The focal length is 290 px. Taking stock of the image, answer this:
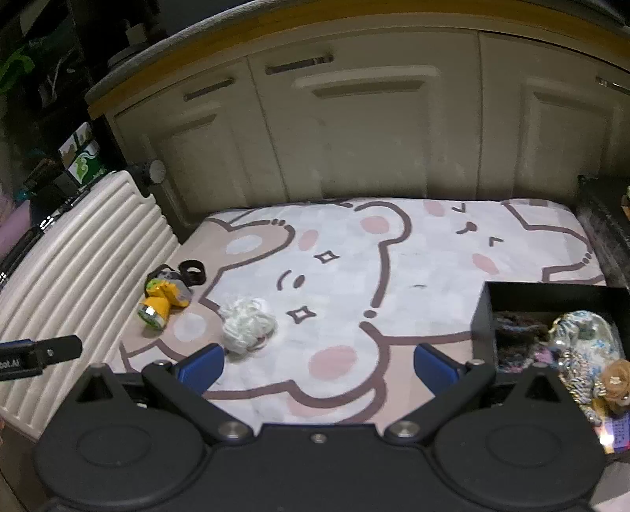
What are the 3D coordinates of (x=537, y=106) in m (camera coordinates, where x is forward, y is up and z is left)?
(0.303, 0.258, -0.332)

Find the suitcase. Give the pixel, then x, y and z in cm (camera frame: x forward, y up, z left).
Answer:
(79,276), at (33.3, -0.2, 36.7)

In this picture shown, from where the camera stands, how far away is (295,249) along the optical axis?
0.438m

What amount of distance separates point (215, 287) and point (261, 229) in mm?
133

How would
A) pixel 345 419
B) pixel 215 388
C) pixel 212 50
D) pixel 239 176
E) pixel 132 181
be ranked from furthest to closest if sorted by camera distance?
pixel 239 176, pixel 132 181, pixel 212 50, pixel 215 388, pixel 345 419

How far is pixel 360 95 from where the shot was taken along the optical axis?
379 millimetres

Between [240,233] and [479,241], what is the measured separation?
15.32 inches

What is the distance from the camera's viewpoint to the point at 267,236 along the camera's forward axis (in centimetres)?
47.6

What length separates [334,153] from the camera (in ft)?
1.512

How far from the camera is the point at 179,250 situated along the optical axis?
53.1cm

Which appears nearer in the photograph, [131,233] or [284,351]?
[284,351]

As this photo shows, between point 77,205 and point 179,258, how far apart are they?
225 millimetres

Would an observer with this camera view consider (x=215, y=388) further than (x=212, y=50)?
No

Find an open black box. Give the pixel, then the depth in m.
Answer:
[484, 315], 0.233 m

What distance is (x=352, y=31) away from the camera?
0.302 meters

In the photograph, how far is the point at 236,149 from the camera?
48.7cm

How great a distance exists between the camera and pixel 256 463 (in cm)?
4.6

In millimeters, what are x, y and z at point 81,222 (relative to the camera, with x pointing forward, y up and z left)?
(332, 79, 365)

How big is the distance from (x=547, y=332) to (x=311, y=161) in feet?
1.416
